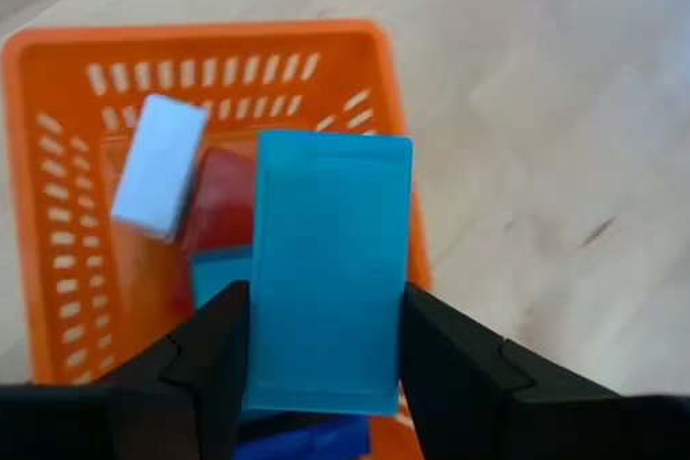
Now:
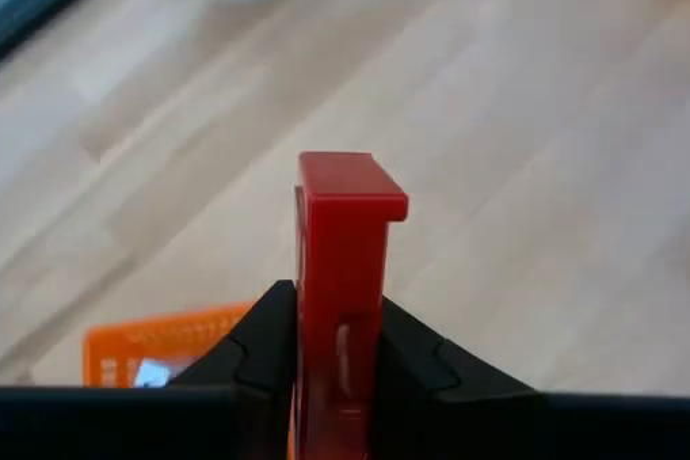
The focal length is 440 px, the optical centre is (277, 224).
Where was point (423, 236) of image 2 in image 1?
[497, 28]
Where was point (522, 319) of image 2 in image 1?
[590, 142]
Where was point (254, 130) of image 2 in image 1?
out of view
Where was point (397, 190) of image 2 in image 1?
moved
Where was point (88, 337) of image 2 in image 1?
[18, 48]
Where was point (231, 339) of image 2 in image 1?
on the gripper
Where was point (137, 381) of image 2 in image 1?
[136, 146]
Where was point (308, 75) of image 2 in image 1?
out of view
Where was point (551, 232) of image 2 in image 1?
[623, 48]
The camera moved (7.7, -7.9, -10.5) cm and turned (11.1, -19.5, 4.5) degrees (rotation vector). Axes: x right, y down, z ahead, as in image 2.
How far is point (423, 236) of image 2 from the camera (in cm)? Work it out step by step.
In image 1: (497, 28)
Lens distortion: small
With the camera's turn undone = (497, 28) rotated by (-11.1, 19.5, -4.5) degrees = (684, 61)
Shift in x = 684 - 423 = 261 px
Pixels from centre = 684 - 277 = 407 px
Depth = (focal length · move right - pixels from centre · move ahead) / shift = (440 · 7.7 - 407 · (-10.5)) / 261 = (3388 - (-4273.5)) / 261 = 7661.5 / 261 = 29.4 cm
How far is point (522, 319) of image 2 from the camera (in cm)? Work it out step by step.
In image 1: (590, 142)
Lens distortion: small
With the camera's turn undone = (590, 142) rotated by (-11.1, 19.5, -4.5) degrees = (878, 173)
Shift in x = 878 - 522 = 356 px
Pixels from centre = 878 - 277 = 601 px
Depth = (focal length · move right - pixels from centre · move ahead) / shift = (440 · 7.7 - 601 · (-10.5)) / 356 = (3388 - (-6310.5)) / 356 = 9698.5 / 356 = 27.2 cm
